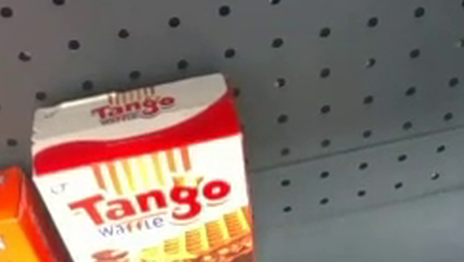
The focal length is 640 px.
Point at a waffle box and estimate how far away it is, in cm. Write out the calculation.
Pixel: (136, 150)
Opposite edges: (53, 218), (245, 184)
Apparent size = sqrt((245 - 53)^2 + (218 - 184)^2) = 195 px
Physical size ≈ 9.6 cm
Distance from the camera = focal length * physical size / apparent size = 640 * 9.6 / 195 = 31.5 cm
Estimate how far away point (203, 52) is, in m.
0.323
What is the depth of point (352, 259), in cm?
39.9
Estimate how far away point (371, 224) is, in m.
0.416
